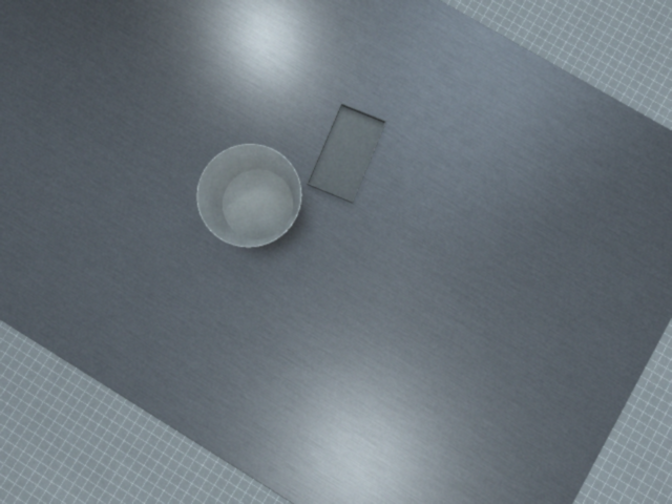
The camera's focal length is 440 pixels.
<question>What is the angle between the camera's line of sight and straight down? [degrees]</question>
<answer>5</answer>
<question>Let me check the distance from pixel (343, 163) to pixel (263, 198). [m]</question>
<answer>0.148</answer>
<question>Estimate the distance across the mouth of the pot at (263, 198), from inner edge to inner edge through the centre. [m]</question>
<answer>0.155</answer>
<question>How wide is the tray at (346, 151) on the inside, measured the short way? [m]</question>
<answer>0.080</answer>
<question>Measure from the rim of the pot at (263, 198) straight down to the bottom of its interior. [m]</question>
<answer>0.072</answer>
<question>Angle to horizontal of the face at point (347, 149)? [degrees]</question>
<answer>0</answer>
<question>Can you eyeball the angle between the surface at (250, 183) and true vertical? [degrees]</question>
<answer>90</answer>
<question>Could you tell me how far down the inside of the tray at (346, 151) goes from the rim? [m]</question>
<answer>0.009</answer>
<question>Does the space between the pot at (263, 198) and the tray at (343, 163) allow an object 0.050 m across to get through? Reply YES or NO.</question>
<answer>NO</answer>
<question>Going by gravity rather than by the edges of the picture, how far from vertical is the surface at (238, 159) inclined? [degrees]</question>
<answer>14</answer>
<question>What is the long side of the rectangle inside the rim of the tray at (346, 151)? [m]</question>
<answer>0.147</answer>
